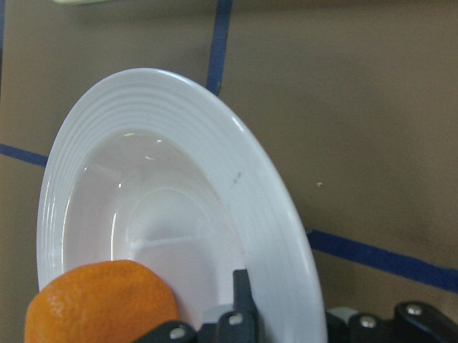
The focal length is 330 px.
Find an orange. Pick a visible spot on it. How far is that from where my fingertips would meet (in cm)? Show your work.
Where the fingertips would meet: at (254, 291), depth ~ 16.0 cm
Orange: at (110, 301), depth ~ 16.1 cm
Forward = object depth - fingertip depth = 16.1 - 16.0 = 0.1 cm
Right of the fingertips ~ -7.0 cm
Down from the fingertips ~ 0.6 cm
Straight-line distance = sqrt(forward**2 + right**2 + down**2) = sqrt(0.1**2 + (-7.0)**2 + 0.6**2) = 7.0 cm
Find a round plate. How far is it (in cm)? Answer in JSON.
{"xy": [159, 180], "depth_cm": 17.9}
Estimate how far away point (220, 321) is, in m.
0.115
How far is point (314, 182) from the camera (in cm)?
16.5
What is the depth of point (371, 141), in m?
0.152
